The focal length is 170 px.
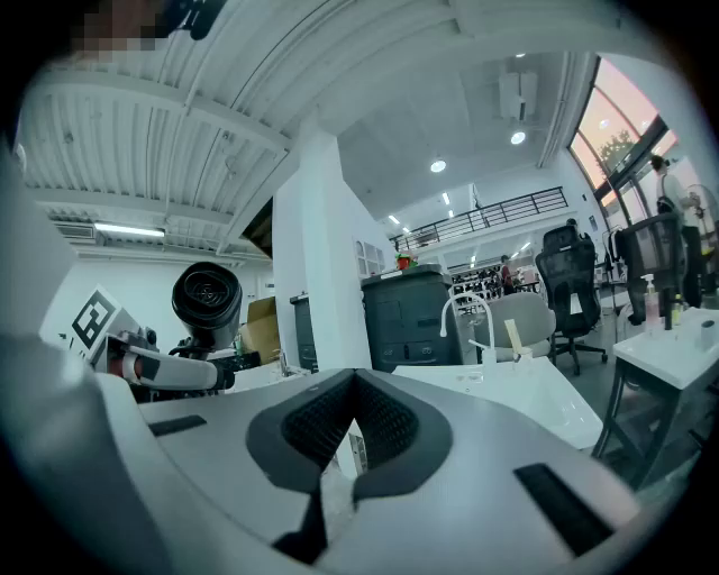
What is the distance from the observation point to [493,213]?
460.9 cm

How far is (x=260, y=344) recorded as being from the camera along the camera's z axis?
1.576m

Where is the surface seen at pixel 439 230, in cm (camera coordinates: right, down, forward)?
(298.0, -201.8, 583.7)

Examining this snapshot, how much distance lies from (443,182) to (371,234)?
3.999 meters

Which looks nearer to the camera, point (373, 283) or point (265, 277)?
point (373, 283)

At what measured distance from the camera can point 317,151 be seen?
1.039 meters

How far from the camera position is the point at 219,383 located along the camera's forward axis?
137 mm

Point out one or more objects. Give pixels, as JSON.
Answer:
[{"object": "sink counter", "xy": [528, 386]}, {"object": "hair dryer", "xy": [207, 298]}]

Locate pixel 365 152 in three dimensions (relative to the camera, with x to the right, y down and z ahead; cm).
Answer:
(16.1, -364.1, 396.5)

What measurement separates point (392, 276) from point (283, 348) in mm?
1338

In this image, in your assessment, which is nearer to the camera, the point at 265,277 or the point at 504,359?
the point at 504,359

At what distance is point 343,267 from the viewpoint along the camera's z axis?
3.167ft

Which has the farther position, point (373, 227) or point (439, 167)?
point (439, 167)

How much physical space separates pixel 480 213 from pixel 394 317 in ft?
20.058

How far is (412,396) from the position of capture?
0.238 feet

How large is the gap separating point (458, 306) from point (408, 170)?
178.35 inches

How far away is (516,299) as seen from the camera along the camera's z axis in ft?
2.050

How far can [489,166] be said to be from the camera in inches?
161.06
